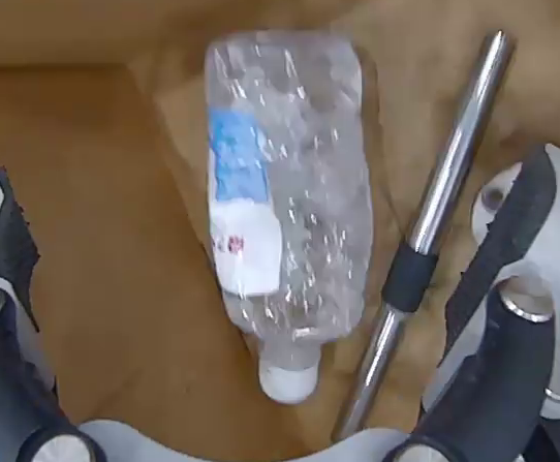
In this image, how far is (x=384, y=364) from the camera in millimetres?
267

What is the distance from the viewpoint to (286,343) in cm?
24.2

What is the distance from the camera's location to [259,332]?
0.794ft

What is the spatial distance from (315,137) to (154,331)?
11.3cm

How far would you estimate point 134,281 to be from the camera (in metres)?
0.231

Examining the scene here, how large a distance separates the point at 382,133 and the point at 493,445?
187mm

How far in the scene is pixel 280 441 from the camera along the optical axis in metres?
0.297

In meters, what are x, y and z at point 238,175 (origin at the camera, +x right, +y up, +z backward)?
(-0.021, 0.023, -0.214)

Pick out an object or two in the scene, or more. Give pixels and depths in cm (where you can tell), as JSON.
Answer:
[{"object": "clear bottle", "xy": [287, 186]}, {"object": "metal rod", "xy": [442, 216], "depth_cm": 23.2}]

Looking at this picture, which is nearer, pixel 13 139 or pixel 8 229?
pixel 8 229

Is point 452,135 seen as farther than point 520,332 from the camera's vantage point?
Yes

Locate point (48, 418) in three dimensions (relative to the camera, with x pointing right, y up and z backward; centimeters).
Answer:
(-3.2, -2.5, -7.2)

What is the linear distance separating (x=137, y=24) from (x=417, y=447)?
19.5cm

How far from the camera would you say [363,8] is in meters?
0.222

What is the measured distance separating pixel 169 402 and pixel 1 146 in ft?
0.427

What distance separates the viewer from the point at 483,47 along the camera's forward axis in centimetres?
20.7

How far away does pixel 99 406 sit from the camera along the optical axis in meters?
0.199

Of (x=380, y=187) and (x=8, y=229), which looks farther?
(x=380, y=187)
